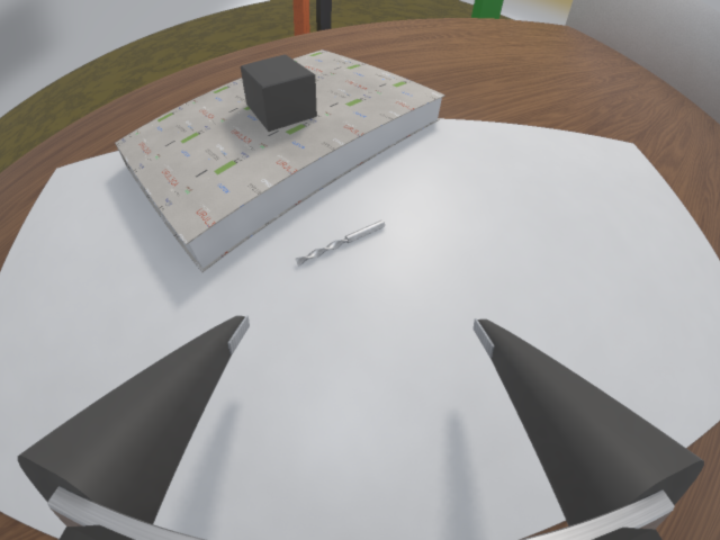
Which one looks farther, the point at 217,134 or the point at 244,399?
the point at 217,134

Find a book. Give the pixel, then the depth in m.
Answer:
(262, 169), 0.199 m

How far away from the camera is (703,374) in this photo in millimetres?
146

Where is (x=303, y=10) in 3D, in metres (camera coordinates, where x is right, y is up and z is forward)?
(-0.343, 1.478, 1.526)

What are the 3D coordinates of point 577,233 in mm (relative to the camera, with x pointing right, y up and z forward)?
(162, 27, 215)

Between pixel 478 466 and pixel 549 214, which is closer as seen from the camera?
pixel 478 466

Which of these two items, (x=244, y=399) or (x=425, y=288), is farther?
(x=425, y=288)

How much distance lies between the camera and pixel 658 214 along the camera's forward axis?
0.239 meters

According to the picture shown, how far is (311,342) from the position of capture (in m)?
0.165

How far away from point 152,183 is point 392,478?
222mm

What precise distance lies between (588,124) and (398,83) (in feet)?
0.849

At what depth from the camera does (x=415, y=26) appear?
511 millimetres

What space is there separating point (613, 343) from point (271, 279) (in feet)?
0.690

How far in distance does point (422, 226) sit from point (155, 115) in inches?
12.60

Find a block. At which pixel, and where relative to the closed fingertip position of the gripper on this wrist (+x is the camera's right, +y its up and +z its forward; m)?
(279, 91), offset (-0.056, 0.142, 0.065)

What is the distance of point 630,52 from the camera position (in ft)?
2.310

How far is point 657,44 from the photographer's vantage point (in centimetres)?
60.5

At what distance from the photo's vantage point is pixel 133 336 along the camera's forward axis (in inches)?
6.33

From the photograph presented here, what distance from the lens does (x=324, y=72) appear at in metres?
0.289
